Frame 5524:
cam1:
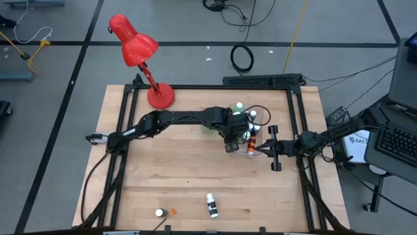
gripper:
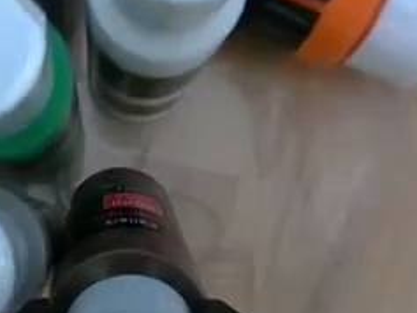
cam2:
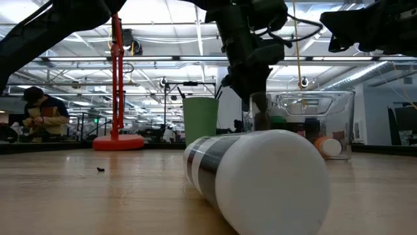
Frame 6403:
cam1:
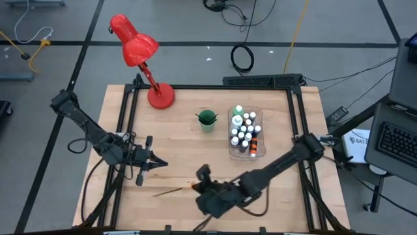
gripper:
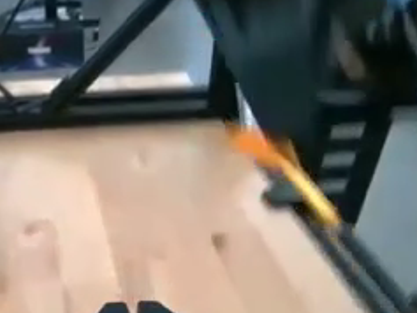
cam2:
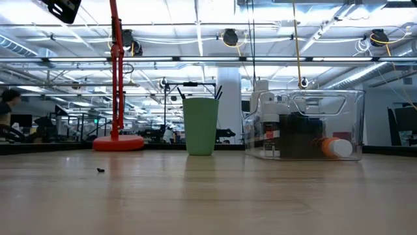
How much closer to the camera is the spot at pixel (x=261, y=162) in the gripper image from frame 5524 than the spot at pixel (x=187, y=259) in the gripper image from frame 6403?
30.4 centimetres
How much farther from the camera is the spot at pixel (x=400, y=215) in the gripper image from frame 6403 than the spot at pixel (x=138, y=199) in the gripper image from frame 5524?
215.9 centimetres
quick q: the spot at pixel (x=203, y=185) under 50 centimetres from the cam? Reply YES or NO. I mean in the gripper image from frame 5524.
YES
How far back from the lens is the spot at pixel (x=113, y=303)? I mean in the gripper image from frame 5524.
about 8.7 centimetres
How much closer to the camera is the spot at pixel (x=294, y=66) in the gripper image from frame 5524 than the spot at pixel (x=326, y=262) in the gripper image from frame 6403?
31.9 centimetres
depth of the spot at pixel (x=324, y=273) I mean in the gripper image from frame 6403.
about 51.5 centimetres
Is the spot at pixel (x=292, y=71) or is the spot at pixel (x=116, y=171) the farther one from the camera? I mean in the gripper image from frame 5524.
the spot at pixel (x=292, y=71)
